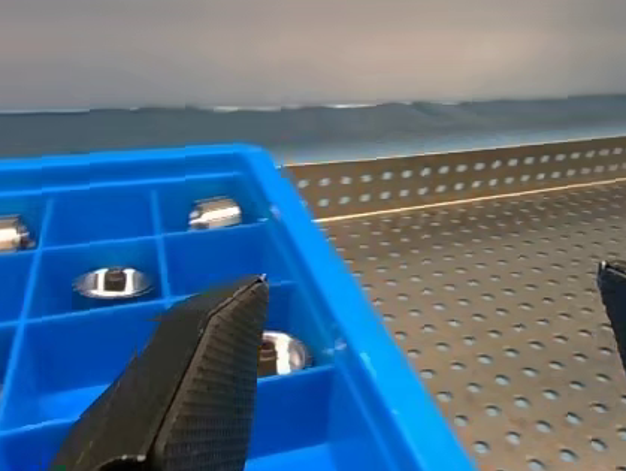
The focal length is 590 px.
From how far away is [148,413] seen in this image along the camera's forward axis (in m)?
0.068

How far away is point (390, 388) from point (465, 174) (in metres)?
0.277

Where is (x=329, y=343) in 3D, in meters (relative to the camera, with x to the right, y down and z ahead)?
(0.006, 0.037, 0.204)

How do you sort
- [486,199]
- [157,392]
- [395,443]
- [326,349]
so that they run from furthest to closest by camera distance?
1. [486,199]
2. [326,349]
3. [395,443]
4. [157,392]

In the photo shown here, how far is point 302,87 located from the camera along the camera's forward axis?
58.9 cm

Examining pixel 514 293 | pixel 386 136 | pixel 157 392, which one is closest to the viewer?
pixel 157 392

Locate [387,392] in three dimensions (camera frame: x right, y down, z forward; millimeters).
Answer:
(21, 44, 165)

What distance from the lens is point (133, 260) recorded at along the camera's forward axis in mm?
271

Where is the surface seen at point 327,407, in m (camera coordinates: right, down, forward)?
(0.006, 0.060, 0.209)

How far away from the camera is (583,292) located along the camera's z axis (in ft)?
1.036

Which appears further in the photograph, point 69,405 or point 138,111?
point 138,111

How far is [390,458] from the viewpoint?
0.162 meters

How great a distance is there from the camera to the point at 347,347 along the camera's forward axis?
0.188 m

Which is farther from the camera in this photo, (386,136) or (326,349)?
(386,136)

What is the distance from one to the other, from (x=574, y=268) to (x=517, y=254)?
3.4 centimetres

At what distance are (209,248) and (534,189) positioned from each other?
10.59 inches

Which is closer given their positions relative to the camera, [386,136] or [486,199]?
[486,199]

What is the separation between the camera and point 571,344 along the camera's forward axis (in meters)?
0.278

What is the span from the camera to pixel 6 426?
0.183m

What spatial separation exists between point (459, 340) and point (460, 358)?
14mm

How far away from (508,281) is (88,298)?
21.5 cm

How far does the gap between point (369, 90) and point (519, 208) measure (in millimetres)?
251

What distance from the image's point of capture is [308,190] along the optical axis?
15.19 inches
